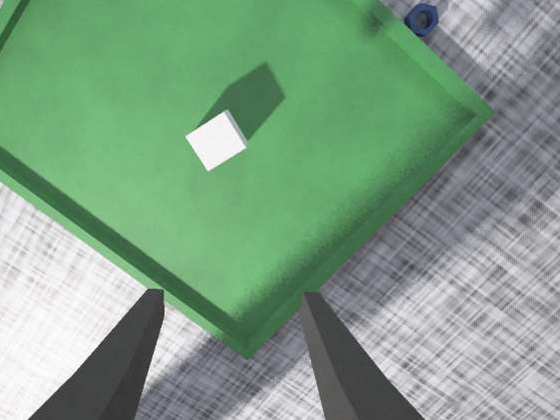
What's the fingertip-to-target distance if the target is the block?
Answer: about 10.5 cm
What's the fingertip-to-target distance if the target is the tray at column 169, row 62?
Answer: about 16.3 cm
What's the fingertip-to-target distance if the target is the nut?
Answer: about 20.5 cm
What's the fingertip-to-target distance if the target is the surface at column 261, row 246?
Answer: about 12.0 cm
